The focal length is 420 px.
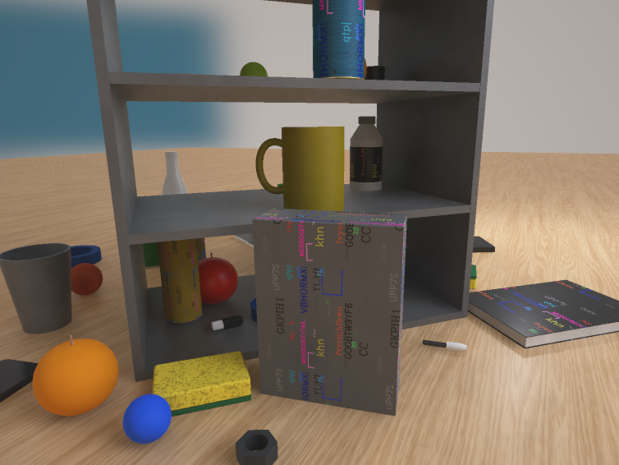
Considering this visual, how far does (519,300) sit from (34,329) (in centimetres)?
73.0

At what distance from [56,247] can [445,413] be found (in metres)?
0.599

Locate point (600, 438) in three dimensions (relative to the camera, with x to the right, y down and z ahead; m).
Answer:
(0.273, 0.193, 0.391)

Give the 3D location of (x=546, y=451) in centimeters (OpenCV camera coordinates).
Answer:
(21.3, 19.7, 37.6)

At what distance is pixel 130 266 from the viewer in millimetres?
459

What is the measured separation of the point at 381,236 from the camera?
0.384 metres

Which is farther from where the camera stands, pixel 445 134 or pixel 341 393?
pixel 445 134

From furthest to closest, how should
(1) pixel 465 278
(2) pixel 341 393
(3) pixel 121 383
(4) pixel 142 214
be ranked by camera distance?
(1) pixel 465 278
(4) pixel 142 214
(3) pixel 121 383
(2) pixel 341 393

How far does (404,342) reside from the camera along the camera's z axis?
569mm

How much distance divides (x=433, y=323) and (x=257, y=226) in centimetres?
34.5

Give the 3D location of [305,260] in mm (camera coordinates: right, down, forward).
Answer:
(-3, 28, 411)

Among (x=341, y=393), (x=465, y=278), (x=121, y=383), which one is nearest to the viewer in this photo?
(x=341, y=393)

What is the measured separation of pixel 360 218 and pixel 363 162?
0.336 meters

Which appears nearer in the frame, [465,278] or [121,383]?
[121,383]

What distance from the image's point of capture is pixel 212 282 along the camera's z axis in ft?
2.104

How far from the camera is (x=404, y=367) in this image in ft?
1.676

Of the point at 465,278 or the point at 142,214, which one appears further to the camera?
the point at 465,278

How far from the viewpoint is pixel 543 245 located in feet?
3.357

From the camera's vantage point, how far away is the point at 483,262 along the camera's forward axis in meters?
0.900

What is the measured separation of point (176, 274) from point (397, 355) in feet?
1.075

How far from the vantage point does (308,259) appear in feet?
1.344

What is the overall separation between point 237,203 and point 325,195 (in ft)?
0.523

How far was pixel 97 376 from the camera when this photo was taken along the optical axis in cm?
41.8
